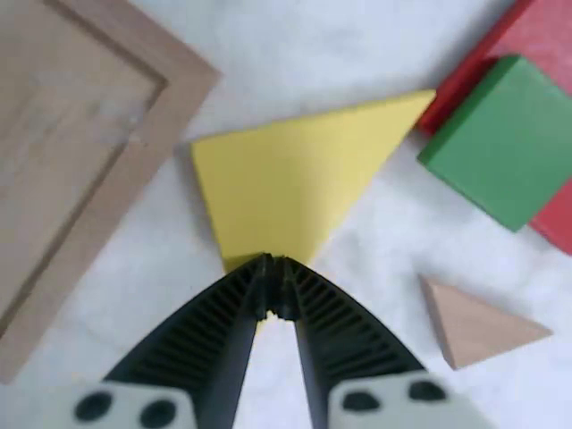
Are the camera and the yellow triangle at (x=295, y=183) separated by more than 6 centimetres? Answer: yes
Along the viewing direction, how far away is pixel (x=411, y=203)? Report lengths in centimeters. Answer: about 13.9 centimetres
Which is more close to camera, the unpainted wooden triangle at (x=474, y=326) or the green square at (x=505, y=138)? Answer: the green square
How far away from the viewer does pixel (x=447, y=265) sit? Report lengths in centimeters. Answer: about 14.6 centimetres
